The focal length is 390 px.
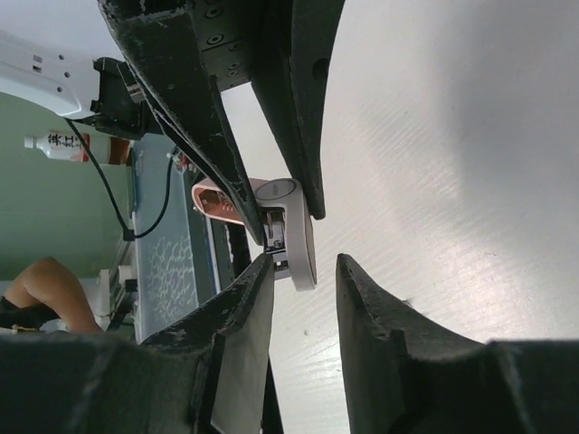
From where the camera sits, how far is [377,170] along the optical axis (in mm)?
249

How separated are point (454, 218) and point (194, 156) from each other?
13.5 cm

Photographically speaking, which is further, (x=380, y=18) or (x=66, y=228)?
(x=66, y=228)

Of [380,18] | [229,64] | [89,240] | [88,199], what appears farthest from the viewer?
[89,240]

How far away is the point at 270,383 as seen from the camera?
362mm

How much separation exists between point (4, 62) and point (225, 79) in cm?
32.1

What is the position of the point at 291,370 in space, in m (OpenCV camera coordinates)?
(0.002, 0.129, 0.328)

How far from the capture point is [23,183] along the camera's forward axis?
153.4 cm

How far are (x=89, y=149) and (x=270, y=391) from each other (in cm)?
83.3

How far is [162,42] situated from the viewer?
109mm

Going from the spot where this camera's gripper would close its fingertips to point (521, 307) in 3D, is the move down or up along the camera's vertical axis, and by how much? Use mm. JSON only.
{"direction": "down", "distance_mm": 23}

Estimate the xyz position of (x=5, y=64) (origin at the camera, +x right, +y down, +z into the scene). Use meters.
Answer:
(-0.268, -0.145, 0.379)

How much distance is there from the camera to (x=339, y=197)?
11.07 inches

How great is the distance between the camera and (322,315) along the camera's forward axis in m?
0.29

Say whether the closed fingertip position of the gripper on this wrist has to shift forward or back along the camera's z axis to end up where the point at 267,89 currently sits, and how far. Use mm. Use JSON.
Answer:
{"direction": "forward", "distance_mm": 26}

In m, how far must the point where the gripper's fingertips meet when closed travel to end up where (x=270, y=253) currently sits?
0.02

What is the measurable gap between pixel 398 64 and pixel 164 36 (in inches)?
6.69

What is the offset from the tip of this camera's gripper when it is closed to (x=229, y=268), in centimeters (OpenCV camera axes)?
(-7.3, 4.2, 29.5)

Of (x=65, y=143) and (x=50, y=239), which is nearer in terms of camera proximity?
(x=65, y=143)

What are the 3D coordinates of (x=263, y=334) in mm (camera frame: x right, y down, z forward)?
(-7, 32, 106)

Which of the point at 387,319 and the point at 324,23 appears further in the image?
the point at 324,23

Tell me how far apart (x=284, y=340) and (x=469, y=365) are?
0.32 m

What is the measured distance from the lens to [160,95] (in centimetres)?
12.5

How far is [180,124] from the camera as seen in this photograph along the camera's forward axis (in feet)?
0.45

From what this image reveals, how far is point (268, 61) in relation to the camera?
0.16 meters

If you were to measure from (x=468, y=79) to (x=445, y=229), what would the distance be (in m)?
0.08

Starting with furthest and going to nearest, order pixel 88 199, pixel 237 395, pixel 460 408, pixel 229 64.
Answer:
pixel 88 199 → pixel 229 64 → pixel 237 395 → pixel 460 408
